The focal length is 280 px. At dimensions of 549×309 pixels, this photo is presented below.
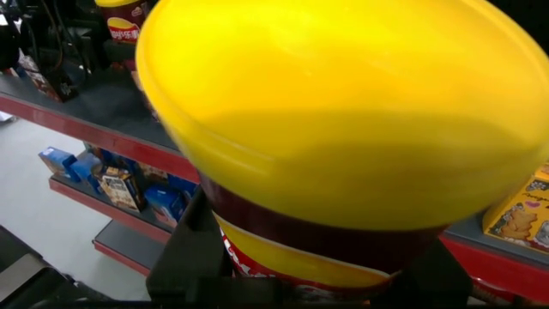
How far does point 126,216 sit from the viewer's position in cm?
87.1

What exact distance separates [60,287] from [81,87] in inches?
17.67

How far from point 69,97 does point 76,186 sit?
0.44m

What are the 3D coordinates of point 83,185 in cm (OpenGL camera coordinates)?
(-64.1, -10.9, -95.0)

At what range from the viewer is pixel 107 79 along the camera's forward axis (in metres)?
0.68

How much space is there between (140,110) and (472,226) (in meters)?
0.60

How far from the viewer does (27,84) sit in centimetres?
71.7

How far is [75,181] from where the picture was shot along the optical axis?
0.96 metres

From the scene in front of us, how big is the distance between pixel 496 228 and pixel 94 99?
29.79 inches

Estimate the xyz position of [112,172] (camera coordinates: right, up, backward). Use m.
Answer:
(-0.459, -0.055, -0.805)

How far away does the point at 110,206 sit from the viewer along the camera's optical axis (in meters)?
0.89

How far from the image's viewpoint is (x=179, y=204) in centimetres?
78.0

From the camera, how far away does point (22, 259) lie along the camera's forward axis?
45.6cm

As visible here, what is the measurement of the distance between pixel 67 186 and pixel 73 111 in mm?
482

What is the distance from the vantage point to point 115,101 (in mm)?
612

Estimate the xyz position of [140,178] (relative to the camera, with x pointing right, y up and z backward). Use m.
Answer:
(-0.394, -0.075, -0.835)

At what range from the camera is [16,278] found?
0.43 meters
